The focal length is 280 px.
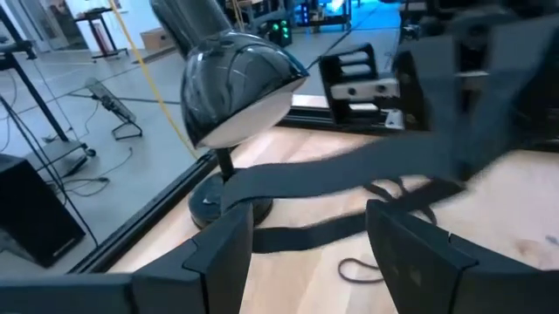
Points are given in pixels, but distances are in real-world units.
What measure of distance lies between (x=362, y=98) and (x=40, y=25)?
258.78 inches

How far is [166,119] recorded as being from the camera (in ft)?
9.930

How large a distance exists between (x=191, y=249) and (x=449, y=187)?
9.7 centimetres

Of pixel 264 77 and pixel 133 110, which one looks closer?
pixel 264 77

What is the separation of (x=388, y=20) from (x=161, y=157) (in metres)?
4.140

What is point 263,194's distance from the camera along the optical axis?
121mm

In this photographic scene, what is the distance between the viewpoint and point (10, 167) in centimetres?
133.9

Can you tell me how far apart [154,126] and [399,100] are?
3093mm

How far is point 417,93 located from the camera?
153 mm

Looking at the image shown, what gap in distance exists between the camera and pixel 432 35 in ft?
0.500

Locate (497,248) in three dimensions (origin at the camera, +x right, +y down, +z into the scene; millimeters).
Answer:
(246, 101, 319)

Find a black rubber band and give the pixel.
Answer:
[349,170]

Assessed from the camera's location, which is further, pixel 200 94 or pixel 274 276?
pixel 274 276

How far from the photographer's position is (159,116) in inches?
123.04

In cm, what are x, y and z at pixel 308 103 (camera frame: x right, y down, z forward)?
(6.7, -14.0, 69.9)

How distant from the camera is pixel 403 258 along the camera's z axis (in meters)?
0.079

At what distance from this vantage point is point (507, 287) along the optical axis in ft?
0.156

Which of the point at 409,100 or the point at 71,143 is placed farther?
the point at 71,143
